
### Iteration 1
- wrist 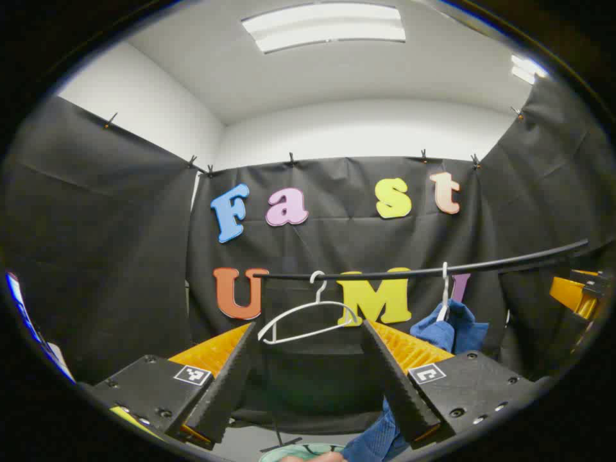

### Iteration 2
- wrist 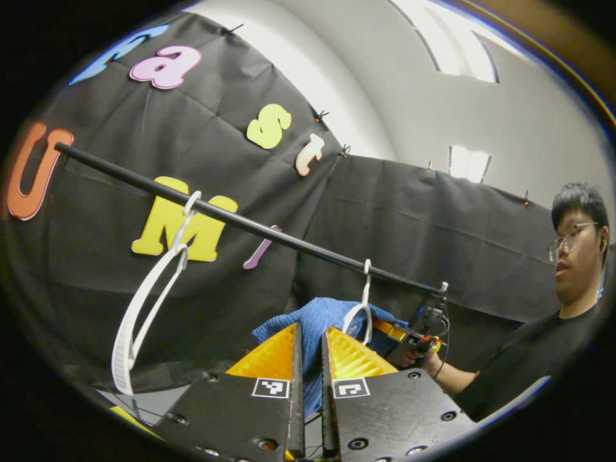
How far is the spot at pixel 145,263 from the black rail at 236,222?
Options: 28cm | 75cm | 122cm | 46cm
46cm
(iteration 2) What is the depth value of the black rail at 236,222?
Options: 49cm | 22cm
22cm
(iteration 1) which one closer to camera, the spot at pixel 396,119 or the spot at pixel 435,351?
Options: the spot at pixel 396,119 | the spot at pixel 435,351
the spot at pixel 435,351
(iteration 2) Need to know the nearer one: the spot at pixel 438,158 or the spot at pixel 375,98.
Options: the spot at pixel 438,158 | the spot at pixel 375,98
the spot at pixel 375,98
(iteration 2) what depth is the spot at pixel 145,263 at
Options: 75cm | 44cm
44cm
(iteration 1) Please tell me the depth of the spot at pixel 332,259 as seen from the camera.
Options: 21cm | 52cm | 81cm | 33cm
81cm
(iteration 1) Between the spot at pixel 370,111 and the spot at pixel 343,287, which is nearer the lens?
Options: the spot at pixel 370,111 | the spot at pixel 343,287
the spot at pixel 343,287
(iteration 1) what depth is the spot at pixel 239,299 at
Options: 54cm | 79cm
79cm
